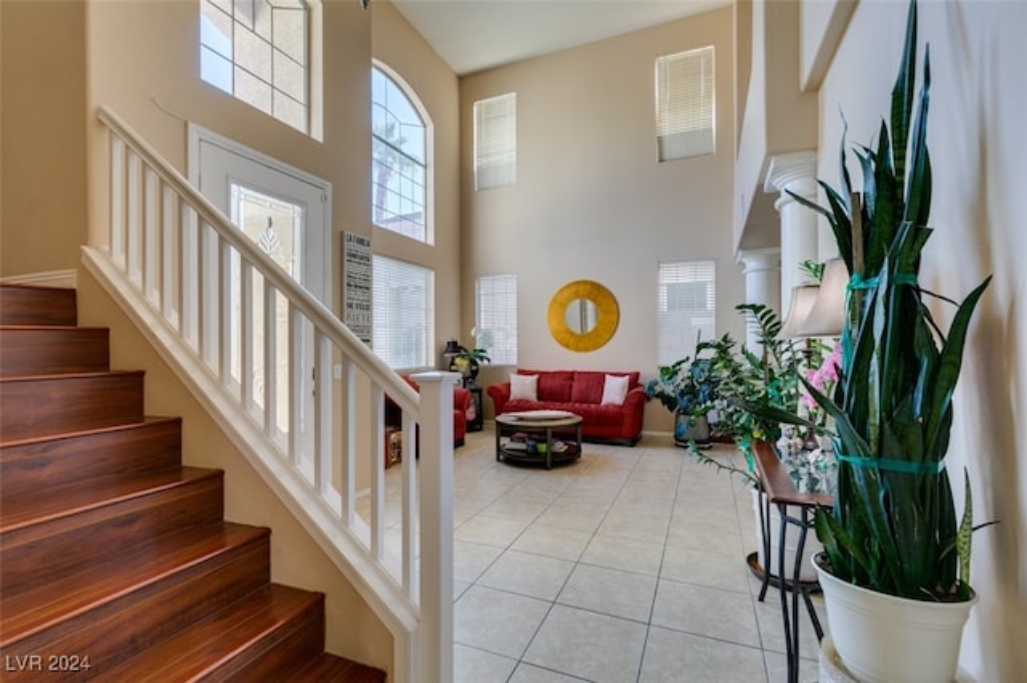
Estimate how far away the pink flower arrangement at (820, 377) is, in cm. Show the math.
Endpoints: (841, 347), (800, 399)
Actual size ≈ 25.0 cm
Size in the image = √((841 − 800)² + (399 − 347)²) = 66 px
Focal length ≈ 480 px
Distance from the camera = focal length × actual size ÷ size in the image = 480 × 25.0 ÷ 66 = 181.8 cm
